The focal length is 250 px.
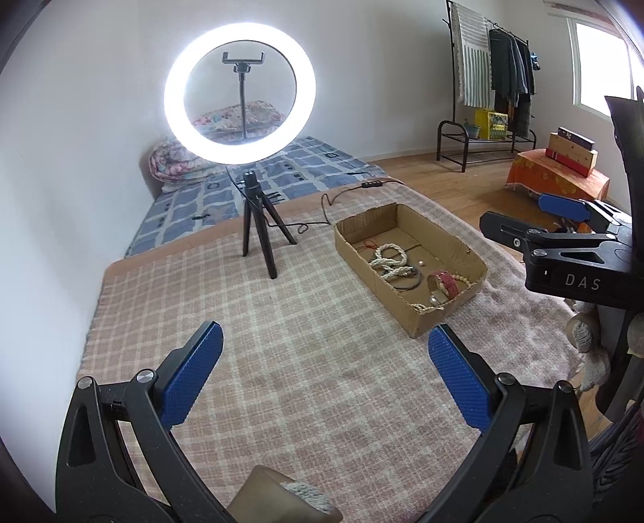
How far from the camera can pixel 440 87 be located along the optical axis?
5.705 feet

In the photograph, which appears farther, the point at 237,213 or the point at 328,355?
the point at 237,213

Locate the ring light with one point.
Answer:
(240, 93)

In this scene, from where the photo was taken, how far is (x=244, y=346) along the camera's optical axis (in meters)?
0.353

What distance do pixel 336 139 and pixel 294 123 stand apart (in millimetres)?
1542

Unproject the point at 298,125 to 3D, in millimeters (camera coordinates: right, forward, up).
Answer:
(-44, 392, 225)

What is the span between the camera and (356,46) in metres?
1.359

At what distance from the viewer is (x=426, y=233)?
46.9cm

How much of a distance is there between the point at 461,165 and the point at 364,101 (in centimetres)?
97.6

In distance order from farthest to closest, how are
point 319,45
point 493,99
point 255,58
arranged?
point 493,99, point 319,45, point 255,58

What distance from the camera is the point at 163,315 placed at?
1.347ft

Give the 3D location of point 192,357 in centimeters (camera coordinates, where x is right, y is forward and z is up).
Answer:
(-4.9, 7.8, -3.9)

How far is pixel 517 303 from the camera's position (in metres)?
0.331

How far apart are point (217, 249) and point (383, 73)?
188.2cm

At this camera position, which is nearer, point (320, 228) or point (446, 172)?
point (320, 228)

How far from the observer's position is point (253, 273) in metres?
0.492

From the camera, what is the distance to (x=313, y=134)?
1.692 m

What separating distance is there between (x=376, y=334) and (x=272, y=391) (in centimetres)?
17.1
